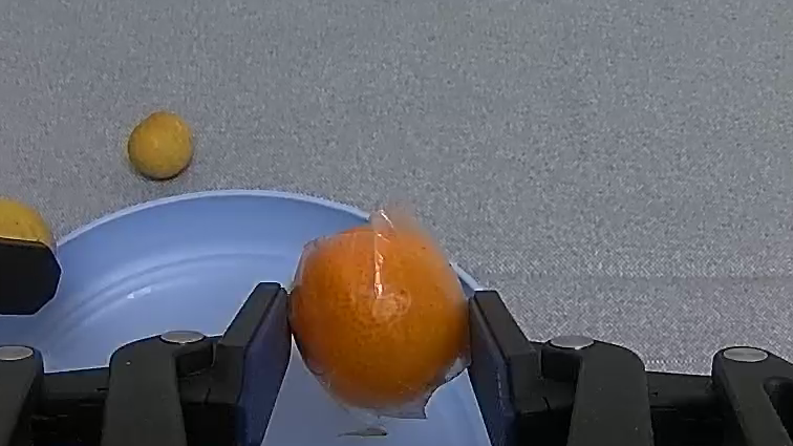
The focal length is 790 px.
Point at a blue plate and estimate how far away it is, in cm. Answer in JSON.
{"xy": [150, 269], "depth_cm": 27.3}
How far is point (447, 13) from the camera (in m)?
0.386
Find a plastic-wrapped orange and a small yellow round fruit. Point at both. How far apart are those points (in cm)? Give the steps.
Plastic-wrapped orange: at (377, 306), depth ≈ 13.4 cm
Small yellow round fruit: at (162, 145), depth ≈ 31.3 cm
Gap in the image plane ≈ 9.2 cm
Depth gap = 31.3 - 13.4 = 17.9 cm
Total distance = √(gap in the image plane² + depth gap²) = √(9.2² + 17.9²) = 20.1 cm
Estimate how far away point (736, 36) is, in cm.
36.8
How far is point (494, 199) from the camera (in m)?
0.305
